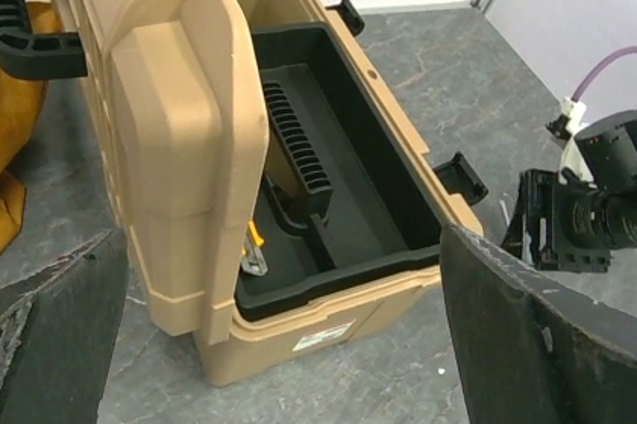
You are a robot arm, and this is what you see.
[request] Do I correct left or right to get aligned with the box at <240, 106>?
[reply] left
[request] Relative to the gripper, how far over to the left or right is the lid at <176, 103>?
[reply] left 3.9 cm
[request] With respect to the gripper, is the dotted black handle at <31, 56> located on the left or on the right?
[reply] left
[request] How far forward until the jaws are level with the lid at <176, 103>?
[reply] 7.3 cm
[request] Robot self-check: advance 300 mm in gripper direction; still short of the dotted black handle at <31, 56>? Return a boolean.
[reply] false
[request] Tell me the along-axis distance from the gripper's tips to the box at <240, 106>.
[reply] 6.7 cm
